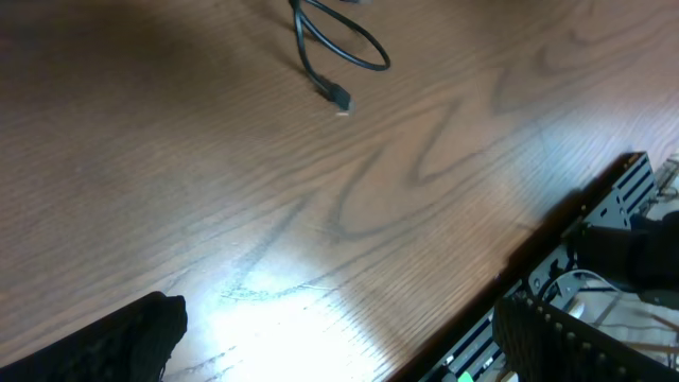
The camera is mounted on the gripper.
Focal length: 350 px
Taking depth into account, what's the distance between the point at 190,274 and the point at 92,353?
A: 8.1 inches
B: 4.6 inches
C: 2.6 inches
D: 1.4 inches
A: 8.1 inches
Taking depth into account, what's the distance between the point at 476,266 and the point at 646,84?
A: 16.9 inches
B: 11.0 inches
A: 16.9 inches
Taking depth into account, what's the distance between the point at 39,67 and the point at 400,52?
A: 2.8 inches
B: 11.1 inches
C: 5.6 inches
B: 11.1 inches
In terms of distance to the camera, which is greater: the point at 92,353 or the point at 136,53?
A: the point at 136,53
B: the point at 92,353
A: the point at 136,53
Of the two, the point at 190,274 and the point at 476,266, which is closest to the camera?
A: the point at 476,266
B: the point at 190,274
B: the point at 190,274
What's the range from the camera to the point at 39,67?
A: 2.0 inches
B: 8.6 inches
C: 0.9 inches
D: 4.1 inches
B: 8.6 inches
Estimate how far from the lens the point at 646,84 is.
A: 20.7 inches
B: 9.7 inches
A: 20.7 inches
What's the depth to the point at 400,52?
A: 6.4 inches
B: 13.2 inches
B: 13.2 inches
